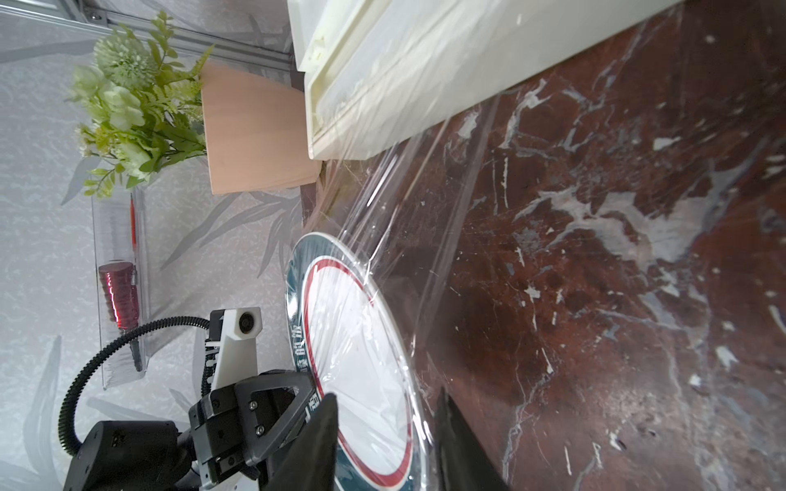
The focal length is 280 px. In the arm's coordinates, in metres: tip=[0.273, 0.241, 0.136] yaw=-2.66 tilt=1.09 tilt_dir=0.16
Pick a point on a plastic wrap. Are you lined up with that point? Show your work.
Plastic wrap: at (337, 293)
Spot straight below the gripper: (585, 324)
Gap right in the image ≈ -0.108 m
Gap up in the image ≈ 0.001 m
Image right, in the arm's axes = (cos(yaw), sin(yaw)) = (cos(-2.66), sin(-2.66)) = (-0.886, -0.463)
Image up, in the arm's axes = (-sin(yaw), cos(yaw)) = (0.463, -0.886)
Move = gap right * image right + gap up * image up = -0.108 * (-0.886, -0.463) + 0.001 * (0.463, -0.886) = (0.096, 0.049) m
New position = tip + move = (0.273, 0.241) + (0.096, 0.049) = (0.369, 0.290) m
Length of the move = sqrt(0.096^2 + 0.049^2) = 0.108 m
Lined up (within 0.02 m)? 0.108 >= 0.02, so no
